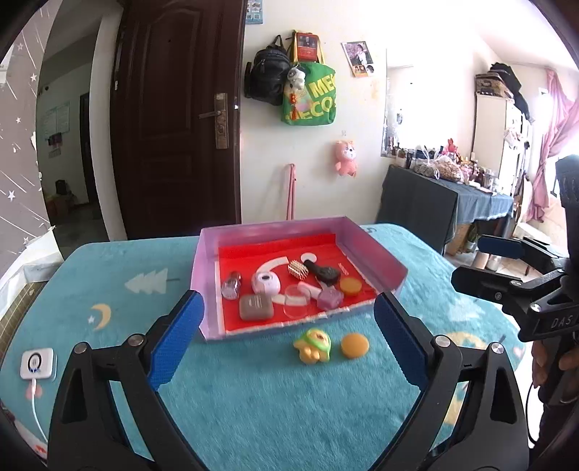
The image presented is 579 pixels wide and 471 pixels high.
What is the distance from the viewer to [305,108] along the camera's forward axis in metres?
1.055

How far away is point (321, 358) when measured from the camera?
226 millimetres

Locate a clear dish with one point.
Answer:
[297,299]

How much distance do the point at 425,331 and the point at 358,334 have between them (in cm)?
21.1

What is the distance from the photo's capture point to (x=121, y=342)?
22.1 centimetres

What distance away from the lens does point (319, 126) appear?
126.4 cm

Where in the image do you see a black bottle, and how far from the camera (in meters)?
(322, 273), 0.367 meters

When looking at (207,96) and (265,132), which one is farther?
(265,132)

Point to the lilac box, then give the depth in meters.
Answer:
[376,253], 0.379 meters

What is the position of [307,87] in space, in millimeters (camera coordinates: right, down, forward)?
(100, -738, 981)

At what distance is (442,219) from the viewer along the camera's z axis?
1.055 metres

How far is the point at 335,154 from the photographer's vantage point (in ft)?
4.470

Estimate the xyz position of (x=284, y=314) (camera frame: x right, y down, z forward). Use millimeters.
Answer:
(-5, 120, 305)

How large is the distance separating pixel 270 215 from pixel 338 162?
0.554 m

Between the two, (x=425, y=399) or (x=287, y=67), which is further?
(x=287, y=67)

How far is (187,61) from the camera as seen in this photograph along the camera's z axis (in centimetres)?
72.9

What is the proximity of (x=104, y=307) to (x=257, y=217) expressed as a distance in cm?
120.6

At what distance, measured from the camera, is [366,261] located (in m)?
0.411

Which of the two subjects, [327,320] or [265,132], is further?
[265,132]

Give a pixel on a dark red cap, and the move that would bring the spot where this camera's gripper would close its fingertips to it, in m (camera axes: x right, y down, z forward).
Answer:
(231,284), offset (-0.084, 0.047, 0.194)

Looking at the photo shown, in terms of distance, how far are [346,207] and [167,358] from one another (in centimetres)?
158.3

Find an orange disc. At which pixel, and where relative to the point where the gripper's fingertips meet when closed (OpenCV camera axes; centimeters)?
[350,284], offset (10.1, 5.2, 21.3)

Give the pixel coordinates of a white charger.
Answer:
[36,363]
